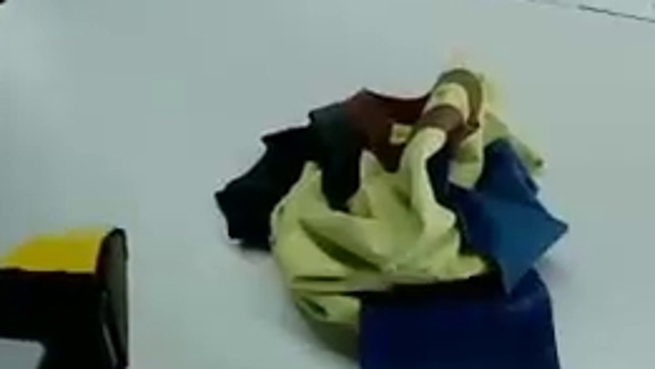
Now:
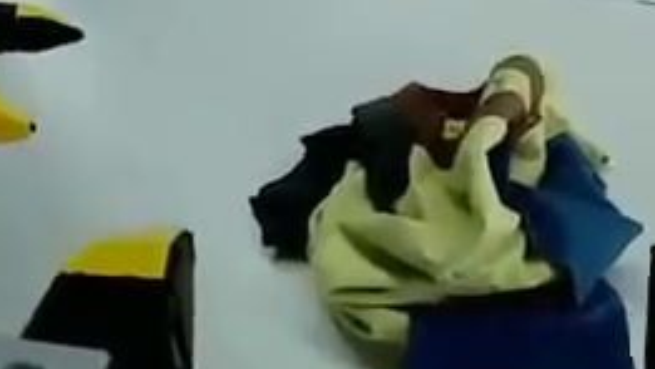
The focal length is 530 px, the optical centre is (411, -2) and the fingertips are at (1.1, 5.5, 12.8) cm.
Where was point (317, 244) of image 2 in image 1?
[279, 237]
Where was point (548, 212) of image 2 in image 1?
[482, 211]
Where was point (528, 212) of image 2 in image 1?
[463, 211]
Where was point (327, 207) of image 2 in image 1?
[288, 203]
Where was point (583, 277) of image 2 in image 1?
[510, 270]
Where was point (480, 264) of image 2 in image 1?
[420, 258]
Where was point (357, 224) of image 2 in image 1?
[314, 220]
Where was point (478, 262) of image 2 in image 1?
[418, 255]
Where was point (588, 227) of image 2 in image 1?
[517, 226]
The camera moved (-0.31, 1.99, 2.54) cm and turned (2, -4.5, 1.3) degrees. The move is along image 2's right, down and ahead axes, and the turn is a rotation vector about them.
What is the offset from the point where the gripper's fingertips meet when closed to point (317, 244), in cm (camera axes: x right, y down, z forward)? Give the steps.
Match in image 1: (279, 237)
Lens distortion: too large to triangulate
Depth by eye ~ 21.6 cm
Right of the camera ~ -4.2 cm
Down from the camera ~ 11.0 cm
Offset = (right, down, depth) - fingertips = (-4.2, 11.0, 21.6) - (1.1, 5.5, 12.8) = (-5.3, 5.5, 8.8) cm
Between the fingers? no
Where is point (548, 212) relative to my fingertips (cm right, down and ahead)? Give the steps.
Match in image 1: (482, 211)
Lens distortion: too large to triangulate
Depth by eye ~ 20.6 cm
Right of the camera ~ 5.8 cm
Down from the camera ~ 9.1 cm
Offset = (right, down, depth) - fingertips = (5.8, 9.1, 20.6) - (1.1, 5.5, 12.8) = (4.7, 3.6, 7.8) cm
Between the fingers? no
